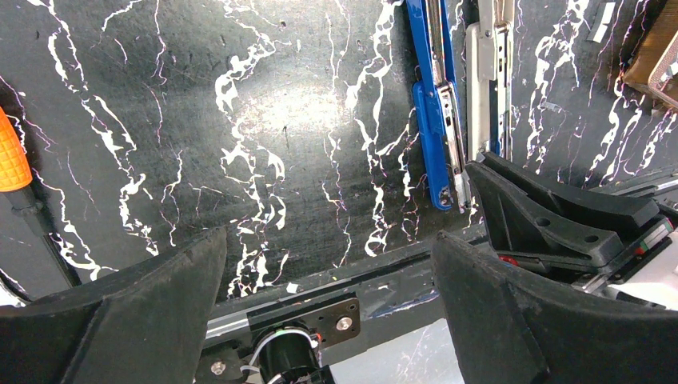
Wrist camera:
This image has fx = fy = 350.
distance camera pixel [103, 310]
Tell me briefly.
Estimated at 71mm.

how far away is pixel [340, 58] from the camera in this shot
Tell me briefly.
285mm from the camera.

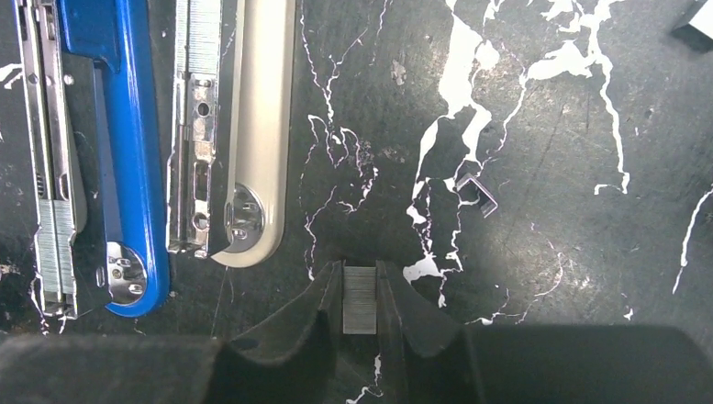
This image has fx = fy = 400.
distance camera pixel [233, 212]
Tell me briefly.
Estimated at 151mm.

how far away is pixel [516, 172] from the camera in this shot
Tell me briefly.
136mm from the camera.

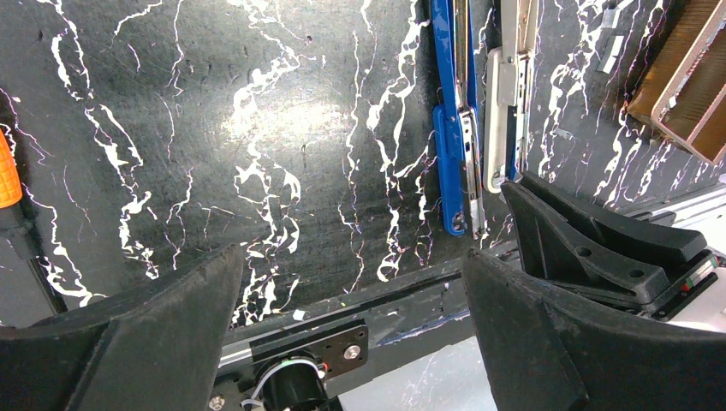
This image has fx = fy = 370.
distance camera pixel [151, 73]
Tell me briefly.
Estimated at 231mm.

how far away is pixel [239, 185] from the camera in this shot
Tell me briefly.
289mm from the camera.

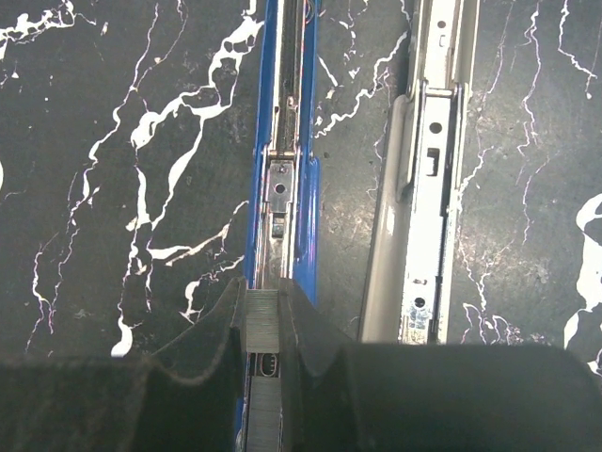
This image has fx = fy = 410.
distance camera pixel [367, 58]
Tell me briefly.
Estimated at 203mm.

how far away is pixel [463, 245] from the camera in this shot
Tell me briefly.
190mm from the camera.

